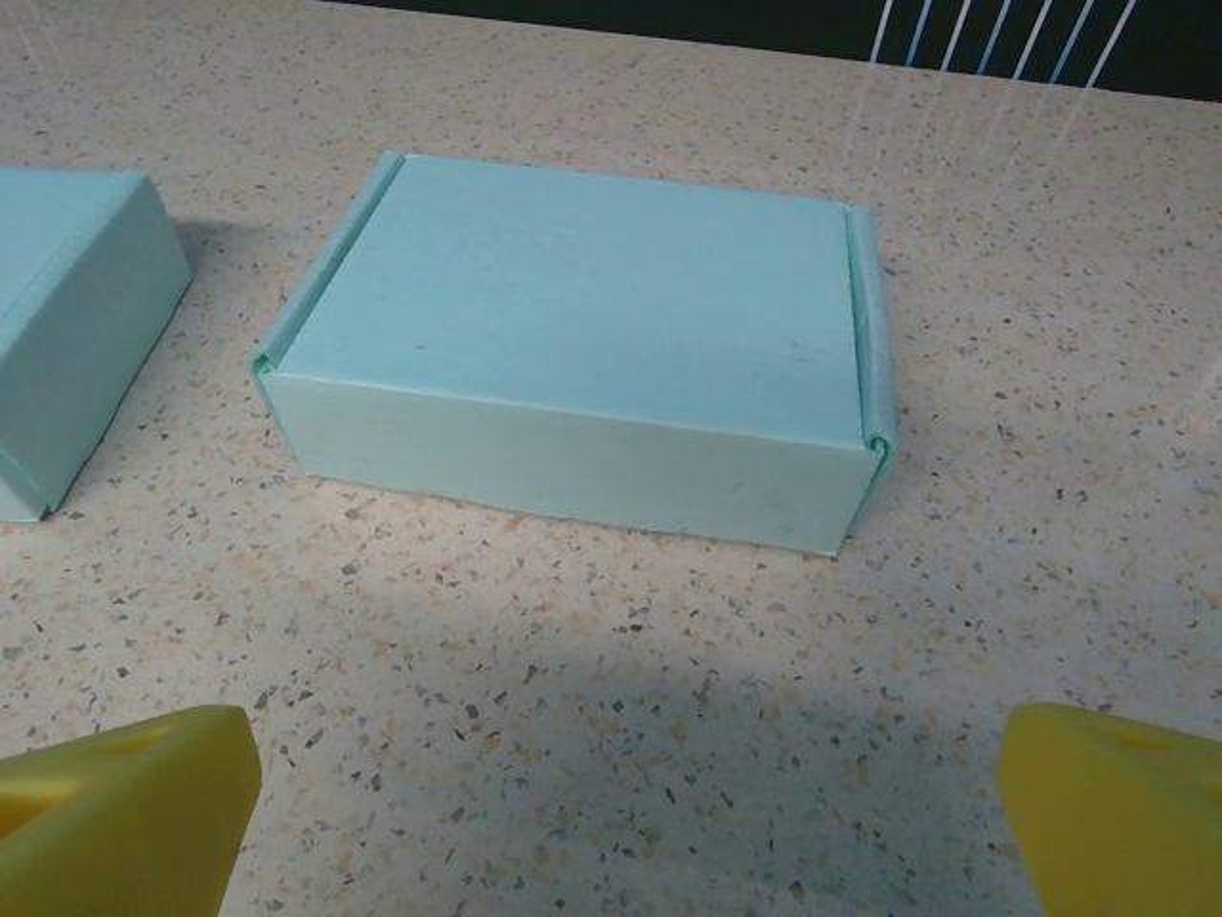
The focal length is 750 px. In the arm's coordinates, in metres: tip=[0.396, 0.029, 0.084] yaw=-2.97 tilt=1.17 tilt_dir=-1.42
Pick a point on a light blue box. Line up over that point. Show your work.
Light blue box: pixel (548, 342)
Spot straight below the gripper: (605, 878)
Error right in the picture ≈ -0.017 m
Error up in the picture ≈ 0.108 m
Picture right, in the arm's axes = (cos(yaw), sin(yaw)) = (cos(-2.97), sin(-2.97)) = (-0.985, -0.171)
Picture up, in the arm's axes = (-sin(yaw), cos(yaw)) = (0.171, -0.985)
Move = error right × picture right + error up × picture up = -0.017 × (-0.985, -0.171) + 0.108 × (0.171, -0.985) = (0.035, -0.103) m
Goal = tip + move = (0.396, 0.029) + (0.035, -0.103) = (0.431, -0.074) m
Distance to move = √(0.035² + (-0.103)²) = 0.109 m
Lined up before moving (within 0.02 m)? 0.109 ≥ 0.02, so no
